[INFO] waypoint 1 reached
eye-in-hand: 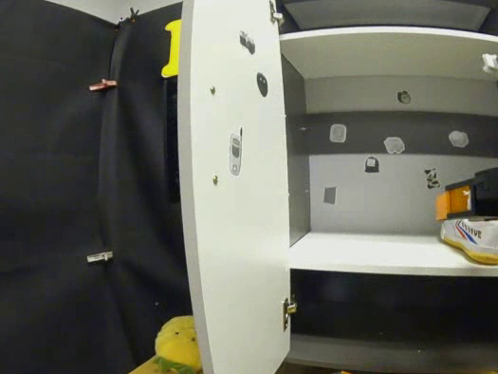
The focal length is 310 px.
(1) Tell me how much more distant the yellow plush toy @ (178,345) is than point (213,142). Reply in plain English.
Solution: 31.1 cm farther.
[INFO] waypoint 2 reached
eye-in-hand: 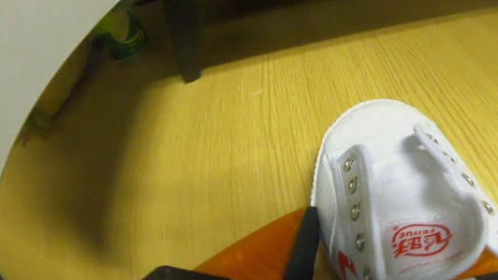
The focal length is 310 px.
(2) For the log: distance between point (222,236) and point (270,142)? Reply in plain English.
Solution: About 8.9 cm apart.
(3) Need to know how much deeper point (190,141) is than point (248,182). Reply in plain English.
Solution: Around 4.2 cm deeper.
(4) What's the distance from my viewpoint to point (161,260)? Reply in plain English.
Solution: It's roughly 20.0 cm from the lens.
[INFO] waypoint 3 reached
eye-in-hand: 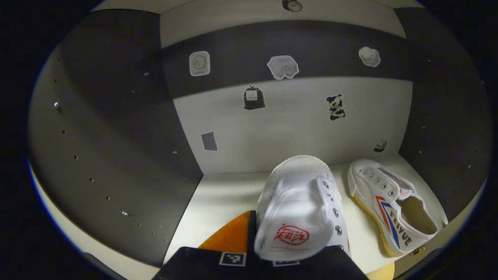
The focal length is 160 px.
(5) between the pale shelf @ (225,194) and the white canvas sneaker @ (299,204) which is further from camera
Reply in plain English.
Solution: The pale shelf.
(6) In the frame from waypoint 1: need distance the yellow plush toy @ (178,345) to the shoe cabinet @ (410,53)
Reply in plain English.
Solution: Estimated: 88.0 cm.
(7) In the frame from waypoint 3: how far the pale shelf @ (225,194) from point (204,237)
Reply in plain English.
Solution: Roughly 10.9 cm.
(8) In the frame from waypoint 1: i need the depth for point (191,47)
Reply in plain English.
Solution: 24.5 cm from the camera.
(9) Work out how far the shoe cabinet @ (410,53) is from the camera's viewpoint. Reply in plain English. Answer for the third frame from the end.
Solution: About 50.3 cm.
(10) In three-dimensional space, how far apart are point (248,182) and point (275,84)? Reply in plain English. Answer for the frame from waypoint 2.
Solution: Just about 10.9 cm.
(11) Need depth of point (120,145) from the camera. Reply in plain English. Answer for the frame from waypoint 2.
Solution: 28.5 cm or so.
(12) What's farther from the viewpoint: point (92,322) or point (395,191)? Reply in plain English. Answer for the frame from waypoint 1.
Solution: The more distant is point (92,322).
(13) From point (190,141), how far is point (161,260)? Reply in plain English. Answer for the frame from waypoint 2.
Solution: About 11.8 cm.
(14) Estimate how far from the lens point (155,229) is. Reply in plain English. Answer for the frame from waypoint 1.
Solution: It's roughly 101.8 cm from the lens.
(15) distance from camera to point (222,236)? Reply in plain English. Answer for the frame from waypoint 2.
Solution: It's 19.8 cm away.
